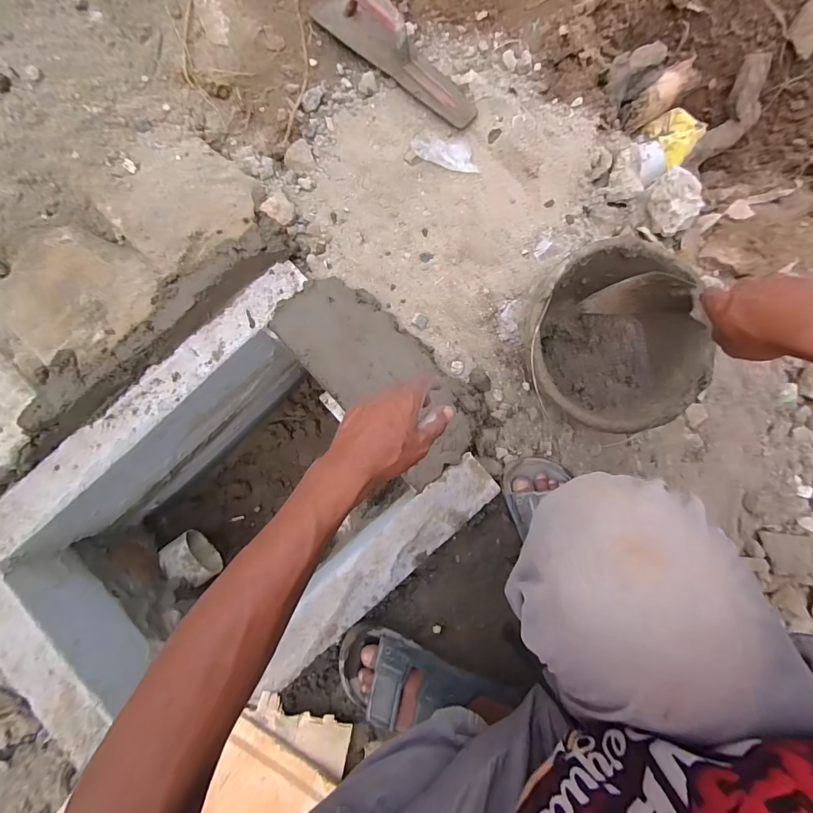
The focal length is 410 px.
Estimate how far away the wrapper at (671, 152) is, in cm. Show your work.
Opposite edges: (638, 170), (706, 125)
Actual size ≈ 15.8 cm
Size in the image = sqrt((706 - 638)^2 + (170 - 125)^2) = 82 px
Distance = focal length * actual size / size in the image = 410 * 15.8 / 82 = 79.0 cm
